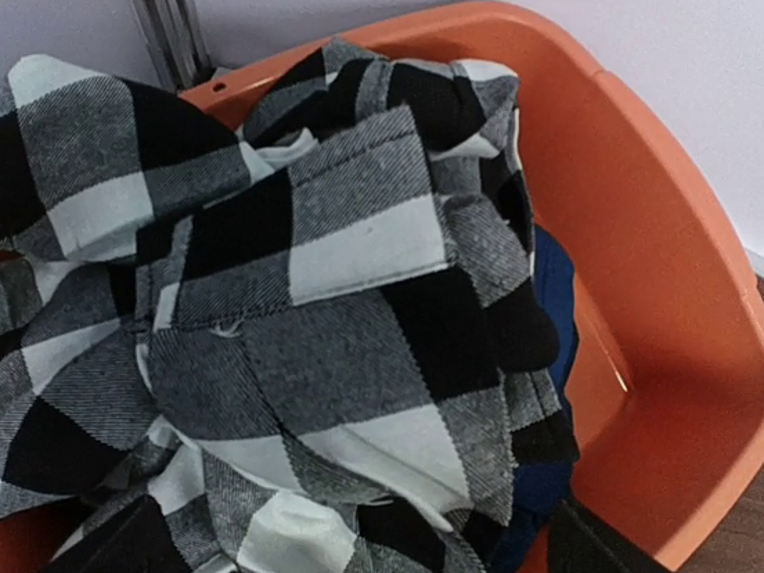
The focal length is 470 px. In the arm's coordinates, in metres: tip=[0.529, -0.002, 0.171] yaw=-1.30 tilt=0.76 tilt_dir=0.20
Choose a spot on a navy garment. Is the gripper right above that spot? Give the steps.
Navy garment: at (541, 486)
Where the gripper would land: (348, 511)
Offset right in the picture ≈ 0.100 m
Offset up in the picture ≈ -0.005 m (measured parallel to the ground, though from here the point appears above the landing spot)
Picture right, in the arm's axes = (cos(yaw), sin(yaw)) = (cos(-1.30), sin(-1.30)) = (0.267, -0.964)
Picture up, in the arm's axes = (-sin(yaw), cos(yaw)) = (0.964, 0.267)
Move = offset right * picture right + offset up * picture up = 0.100 * (0.267, -0.964) + (-0.005) * (0.964, 0.267) = (0.022, -0.098) m
New position = tip + move = (0.529, -0.002) + (0.022, -0.098) = (0.551, -0.100) m
Length of the move = sqrt(0.022^2 + (-0.098)^2) = 0.100 m
Lined up (within 0.02 m)? 0.100 >= 0.02, so no
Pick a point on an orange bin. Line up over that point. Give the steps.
Orange bin: at (677, 385)
Where the gripper would land: (348, 511)
Offset right in the picture ≈ 0.196 m
Offset up in the picture ≈ 0.041 m
Picture right, in the arm's axes = (cos(yaw), sin(yaw)) = (cos(-1.30), sin(-1.30)) = (0.267, -0.964)
Picture up, in the arm's axes = (-sin(yaw), cos(yaw)) = (0.964, 0.267)
Move = offset right * picture right + offset up * picture up = 0.196 * (0.267, -0.964) + 0.041 * (0.964, 0.267) = (0.092, -0.178) m
New position = tip + move = (0.529, -0.002) + (0.092, -0.178) = (0.621, -0.180) m
Length of the move = sqrt(0.092^2 + (-0.178)^2) = 0.200 m
Lined up to begin with (within 0.02 m)? 0.200 >= 0.02, so no
